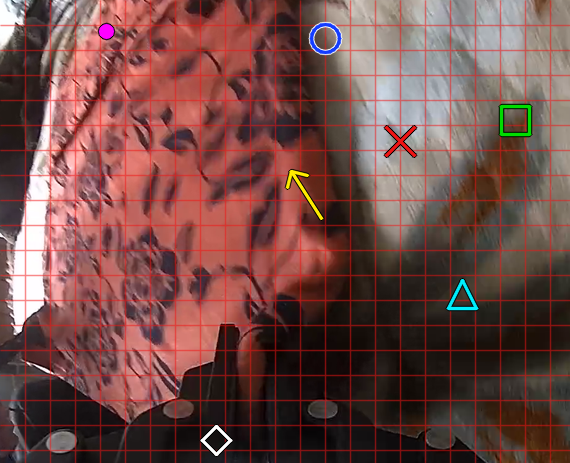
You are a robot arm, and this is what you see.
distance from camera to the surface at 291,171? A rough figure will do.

~129 millimetres

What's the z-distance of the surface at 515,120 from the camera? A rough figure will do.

~84 millimetres

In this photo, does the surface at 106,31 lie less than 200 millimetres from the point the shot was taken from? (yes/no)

no

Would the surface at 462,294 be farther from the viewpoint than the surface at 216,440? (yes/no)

yes

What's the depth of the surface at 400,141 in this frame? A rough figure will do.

~110 millimetres

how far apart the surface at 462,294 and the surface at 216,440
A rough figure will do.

~72 millimetres

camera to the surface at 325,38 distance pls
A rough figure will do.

~139 millimetres

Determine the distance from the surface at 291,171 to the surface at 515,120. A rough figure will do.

~75 millimetres

